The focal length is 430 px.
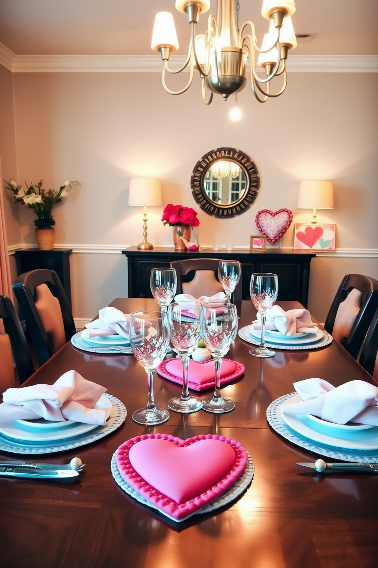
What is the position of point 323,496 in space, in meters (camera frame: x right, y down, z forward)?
(0.22, 0.35, 0.70)

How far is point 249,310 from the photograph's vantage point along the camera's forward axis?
2111mm

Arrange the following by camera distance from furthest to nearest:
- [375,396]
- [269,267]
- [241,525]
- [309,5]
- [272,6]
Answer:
[269,267] > [309,5] > [272,6] > [375,396] > [241,525]

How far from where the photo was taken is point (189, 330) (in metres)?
0.95

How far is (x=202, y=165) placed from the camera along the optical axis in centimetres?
418

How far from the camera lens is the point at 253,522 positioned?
0.64 m

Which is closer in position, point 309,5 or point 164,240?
point 309,5

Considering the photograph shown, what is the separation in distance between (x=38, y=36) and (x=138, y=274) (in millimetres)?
2144

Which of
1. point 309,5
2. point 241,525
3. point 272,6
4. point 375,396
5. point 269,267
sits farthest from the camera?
point 269,267

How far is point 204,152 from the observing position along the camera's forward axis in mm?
4176

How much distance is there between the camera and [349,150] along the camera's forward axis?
163 inches

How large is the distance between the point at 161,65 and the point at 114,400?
12.7ft

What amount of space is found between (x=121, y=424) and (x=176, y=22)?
328cm

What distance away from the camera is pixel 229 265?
5.67 ft

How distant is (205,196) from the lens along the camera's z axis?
4.21m

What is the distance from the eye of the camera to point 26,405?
88cm

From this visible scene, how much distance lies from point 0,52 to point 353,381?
420 cm

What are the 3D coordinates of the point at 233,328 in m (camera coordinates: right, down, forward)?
(0.10, 0.10, 0.98)

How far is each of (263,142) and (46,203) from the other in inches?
85.0

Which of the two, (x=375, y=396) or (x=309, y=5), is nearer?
(x=375, y=396)

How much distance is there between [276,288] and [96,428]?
75 centimetres

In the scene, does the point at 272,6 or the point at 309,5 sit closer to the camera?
the point at 272,6

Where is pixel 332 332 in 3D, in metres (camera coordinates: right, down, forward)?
(0.68, 0.23, 2.04)
